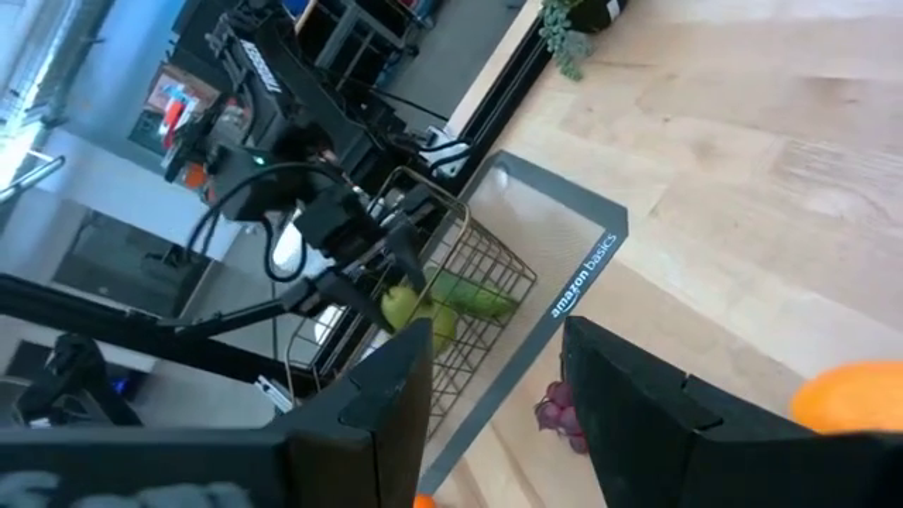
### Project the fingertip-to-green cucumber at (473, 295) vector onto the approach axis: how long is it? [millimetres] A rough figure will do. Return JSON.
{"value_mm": 333}

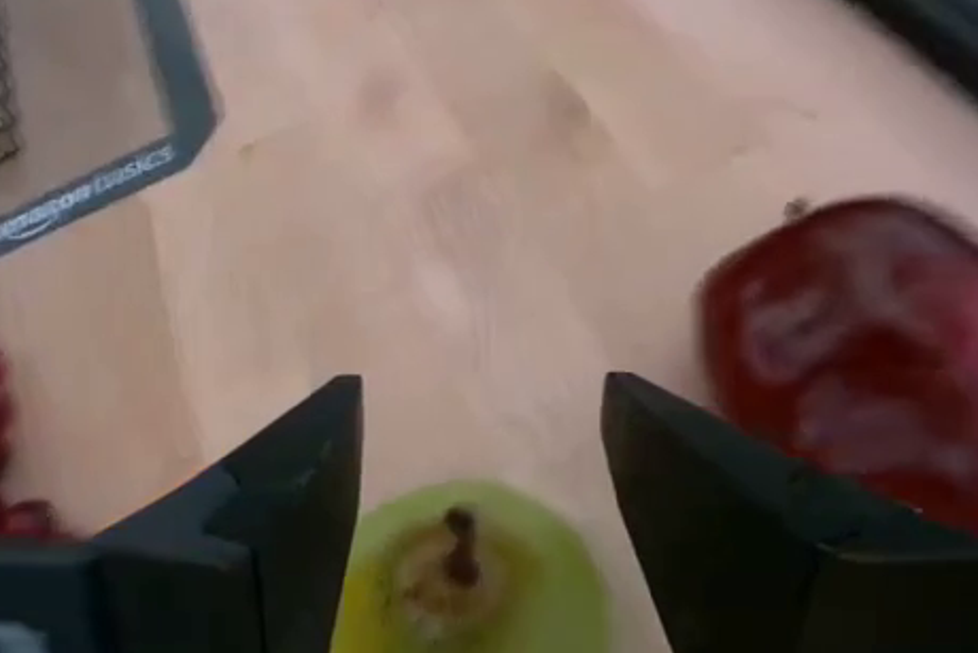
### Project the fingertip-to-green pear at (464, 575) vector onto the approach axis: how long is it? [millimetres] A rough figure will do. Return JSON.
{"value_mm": 55}

